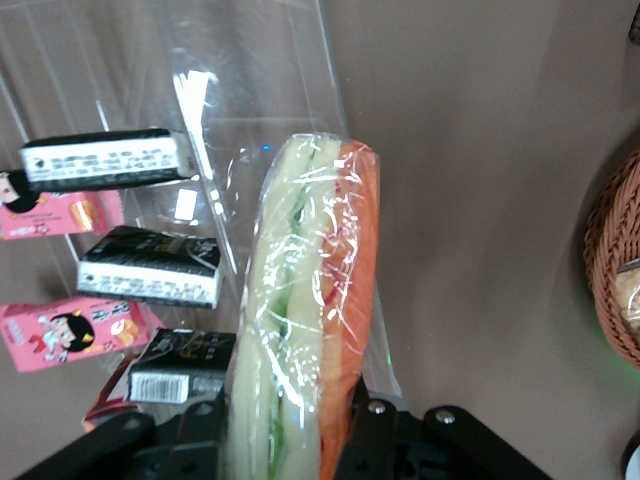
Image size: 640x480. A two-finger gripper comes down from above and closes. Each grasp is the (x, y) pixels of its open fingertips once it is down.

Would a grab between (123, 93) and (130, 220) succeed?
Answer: Yes

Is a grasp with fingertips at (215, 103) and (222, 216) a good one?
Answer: No

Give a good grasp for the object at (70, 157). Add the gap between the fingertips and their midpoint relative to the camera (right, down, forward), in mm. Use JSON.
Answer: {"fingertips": [[116, 110], [139, 202]], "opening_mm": 52, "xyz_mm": [-112, -48, 220]}

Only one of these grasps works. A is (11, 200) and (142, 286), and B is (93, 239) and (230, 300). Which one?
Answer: B

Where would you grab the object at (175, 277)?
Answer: [[151, 311], [163, 208]]

